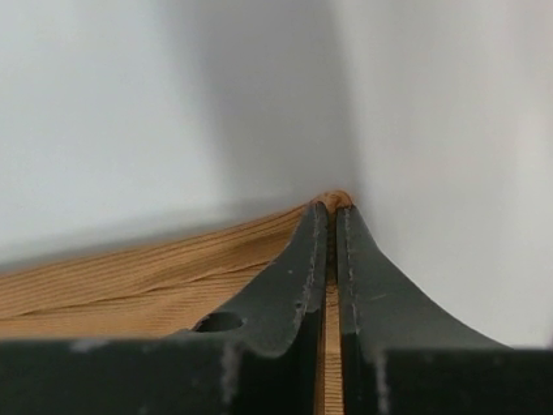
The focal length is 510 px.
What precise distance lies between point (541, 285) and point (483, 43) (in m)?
0.08

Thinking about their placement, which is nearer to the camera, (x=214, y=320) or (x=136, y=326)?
(x=214, y=320)

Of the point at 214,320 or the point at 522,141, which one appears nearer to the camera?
the point at 214,320

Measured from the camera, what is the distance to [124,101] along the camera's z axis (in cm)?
15.2

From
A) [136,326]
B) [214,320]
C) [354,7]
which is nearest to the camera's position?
[214,320]

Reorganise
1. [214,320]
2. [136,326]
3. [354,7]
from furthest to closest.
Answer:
[136,326]
[354,7]
[214,320]

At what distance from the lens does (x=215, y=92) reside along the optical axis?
5.81 inches

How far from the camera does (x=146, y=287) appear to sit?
0.17m

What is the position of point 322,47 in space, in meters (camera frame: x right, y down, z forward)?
(0.013, -0.044, 0.140)

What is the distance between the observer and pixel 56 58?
0.15 meters

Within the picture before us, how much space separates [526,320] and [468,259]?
0.096 feet

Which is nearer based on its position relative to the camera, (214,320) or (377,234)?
(214,320)

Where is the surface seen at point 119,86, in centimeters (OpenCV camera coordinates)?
(-4.4, -3.4, 15.1)

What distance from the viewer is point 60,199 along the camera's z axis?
0.16 metres

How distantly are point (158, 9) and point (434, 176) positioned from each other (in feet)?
0.30

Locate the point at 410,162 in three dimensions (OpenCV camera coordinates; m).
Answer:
(0.039, -0.013, 0.146)

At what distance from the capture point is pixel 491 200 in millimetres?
146

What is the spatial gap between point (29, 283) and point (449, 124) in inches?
5.47

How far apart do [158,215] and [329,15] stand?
77 millimetres

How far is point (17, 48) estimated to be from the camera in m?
0.15

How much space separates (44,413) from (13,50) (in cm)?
13.8

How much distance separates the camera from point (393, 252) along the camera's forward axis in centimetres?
15.5

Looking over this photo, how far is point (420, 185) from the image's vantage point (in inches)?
5.81
